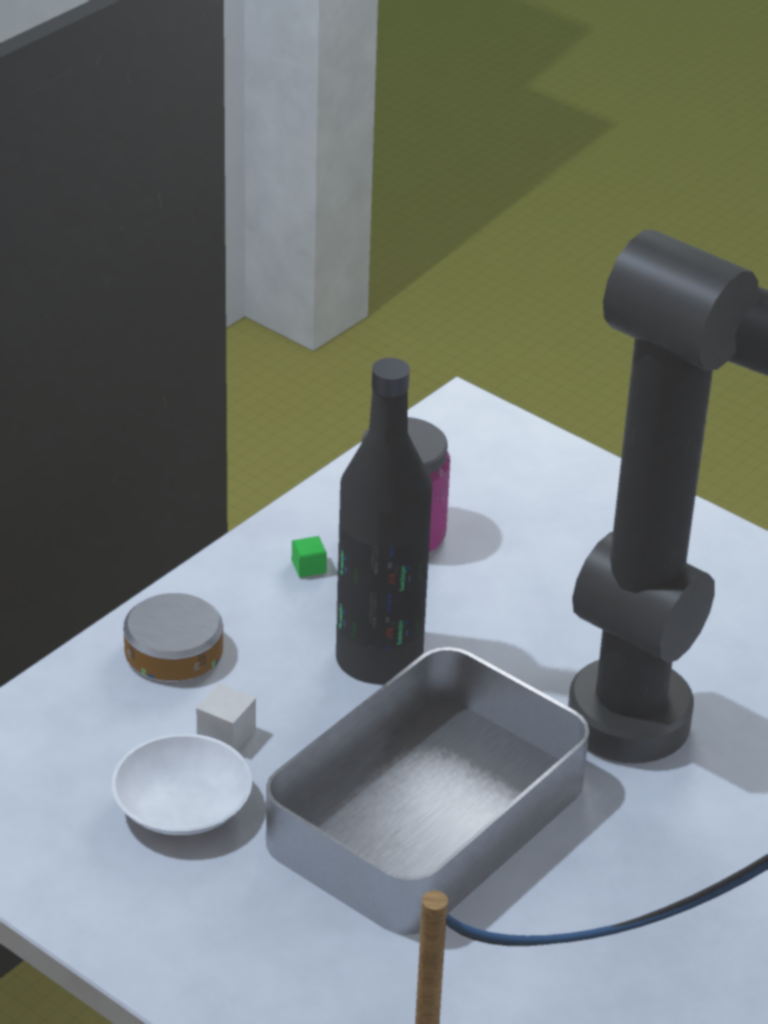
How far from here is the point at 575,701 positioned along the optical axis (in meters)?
2.166

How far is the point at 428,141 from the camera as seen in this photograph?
14.913 ft

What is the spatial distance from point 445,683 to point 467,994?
32.4 cm

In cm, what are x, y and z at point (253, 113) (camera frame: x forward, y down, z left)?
(385.8, -58.8, 19.2)

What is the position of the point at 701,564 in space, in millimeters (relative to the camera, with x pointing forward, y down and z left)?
(2368, 48, -287)

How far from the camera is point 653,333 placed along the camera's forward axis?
1920 mm

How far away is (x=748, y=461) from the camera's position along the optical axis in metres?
3.838

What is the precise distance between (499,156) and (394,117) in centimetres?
22.0

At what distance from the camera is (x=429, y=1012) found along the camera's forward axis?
1794 mm

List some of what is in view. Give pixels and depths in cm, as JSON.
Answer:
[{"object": "block", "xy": [227, 716], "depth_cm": 213.6}, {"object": "bottle", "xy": [383, 539], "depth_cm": 212.9}]

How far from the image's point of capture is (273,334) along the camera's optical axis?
4.061m

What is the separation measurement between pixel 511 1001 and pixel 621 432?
2.010m

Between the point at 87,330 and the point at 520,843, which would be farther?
the point at 87,330

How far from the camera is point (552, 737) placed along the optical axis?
2.148 m

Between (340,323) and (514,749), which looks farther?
(340,323)

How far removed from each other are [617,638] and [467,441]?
0.444 m

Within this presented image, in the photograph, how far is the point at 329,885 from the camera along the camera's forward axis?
2026 mm

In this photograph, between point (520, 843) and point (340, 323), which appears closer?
point (520, 843)
